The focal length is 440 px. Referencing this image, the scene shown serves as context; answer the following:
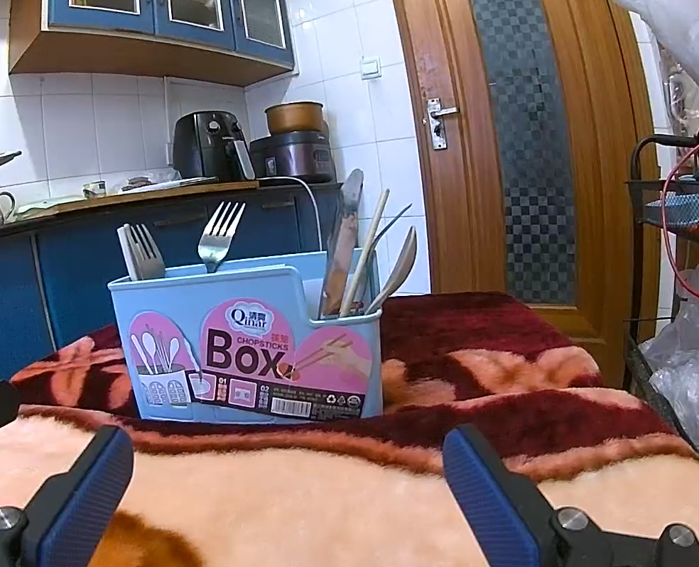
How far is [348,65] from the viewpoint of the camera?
5.192ft

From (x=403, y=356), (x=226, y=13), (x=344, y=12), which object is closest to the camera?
(x=403, y=356)

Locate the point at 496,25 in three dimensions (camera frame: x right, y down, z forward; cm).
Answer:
(52.7, -87.5, 123.9)

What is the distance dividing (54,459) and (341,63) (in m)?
1.70

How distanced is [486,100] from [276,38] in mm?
876

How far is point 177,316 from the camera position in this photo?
0.886 ft

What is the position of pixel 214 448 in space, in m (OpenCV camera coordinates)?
(-0.081, 0.101, 0.244)

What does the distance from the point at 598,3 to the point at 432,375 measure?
4.867ft

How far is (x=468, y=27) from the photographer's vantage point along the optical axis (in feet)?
4.16

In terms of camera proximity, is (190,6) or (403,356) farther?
(190,6)

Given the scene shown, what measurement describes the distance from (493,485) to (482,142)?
143.2cm

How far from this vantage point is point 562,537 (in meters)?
0.07

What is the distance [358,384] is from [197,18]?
1.43 metres

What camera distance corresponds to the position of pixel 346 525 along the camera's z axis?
175 mm

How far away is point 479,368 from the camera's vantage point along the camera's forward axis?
1.104ft

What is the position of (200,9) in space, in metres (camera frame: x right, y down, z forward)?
(-0.467, -0.954, 1.217)

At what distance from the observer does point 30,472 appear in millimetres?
202

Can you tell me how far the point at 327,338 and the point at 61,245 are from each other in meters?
0.70

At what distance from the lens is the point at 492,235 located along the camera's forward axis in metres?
1.41

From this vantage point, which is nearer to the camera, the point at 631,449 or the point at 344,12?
the point at 631,449

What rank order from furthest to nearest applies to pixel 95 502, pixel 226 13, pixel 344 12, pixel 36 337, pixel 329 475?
pixel 344 12, pixel 226 13, pixel 36 337, pixel 329 475, pixel 95 502

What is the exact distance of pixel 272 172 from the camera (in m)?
1.54

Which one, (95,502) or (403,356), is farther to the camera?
(403,356)
